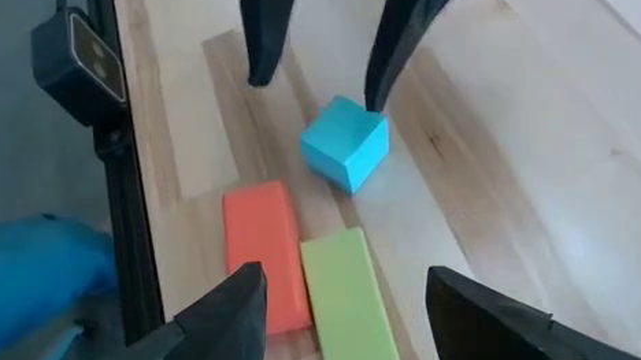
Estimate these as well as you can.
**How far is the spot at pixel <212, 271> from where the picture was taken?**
Roughly 21.7 cm

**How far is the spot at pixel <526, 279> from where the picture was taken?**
Roughly 18.8 cm

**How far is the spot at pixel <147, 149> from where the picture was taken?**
Roughly 26.5 cm

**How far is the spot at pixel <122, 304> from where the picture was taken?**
Roughly 21.6 cm

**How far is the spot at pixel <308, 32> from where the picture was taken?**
Roughly 28.5 cm

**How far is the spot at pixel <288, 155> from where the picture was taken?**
Roughly 24.2 cm

